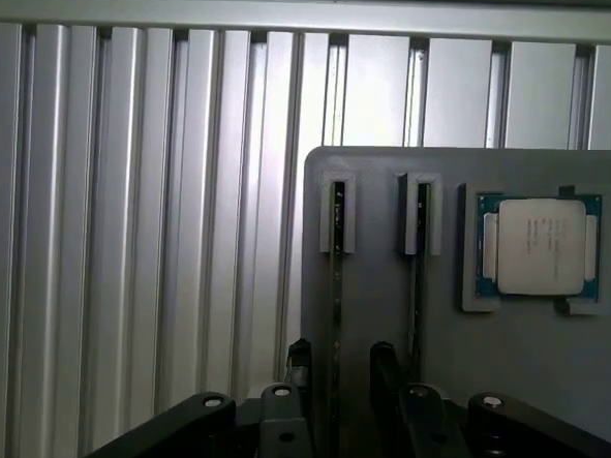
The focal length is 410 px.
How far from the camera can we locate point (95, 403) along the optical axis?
0.689ft

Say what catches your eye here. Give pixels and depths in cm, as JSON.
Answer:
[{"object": "grey holder", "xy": [391, 171], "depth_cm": 19.0}]

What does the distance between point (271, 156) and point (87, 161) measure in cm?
9.6

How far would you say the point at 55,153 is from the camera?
0.211 metres

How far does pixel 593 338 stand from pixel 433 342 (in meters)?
0.074

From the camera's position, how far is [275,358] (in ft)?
0.672

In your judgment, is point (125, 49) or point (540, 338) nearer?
point (540, 338)

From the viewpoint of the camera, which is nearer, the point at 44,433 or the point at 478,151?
the point at 478,151

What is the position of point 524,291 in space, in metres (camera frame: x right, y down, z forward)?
(0.095, 0.027, 0.175)

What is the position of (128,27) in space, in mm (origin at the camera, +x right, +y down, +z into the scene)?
(-91, -104, 210)

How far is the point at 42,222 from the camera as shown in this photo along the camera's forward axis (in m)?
0.211

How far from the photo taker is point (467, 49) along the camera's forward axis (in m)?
0.198

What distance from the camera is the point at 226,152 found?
0.681 ft

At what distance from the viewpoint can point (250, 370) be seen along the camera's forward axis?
20.6cm

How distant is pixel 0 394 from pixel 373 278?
8.06 inches

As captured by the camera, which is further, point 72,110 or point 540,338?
point 72,110

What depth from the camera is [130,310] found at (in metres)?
0.209

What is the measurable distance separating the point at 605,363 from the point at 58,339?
0.887 ft
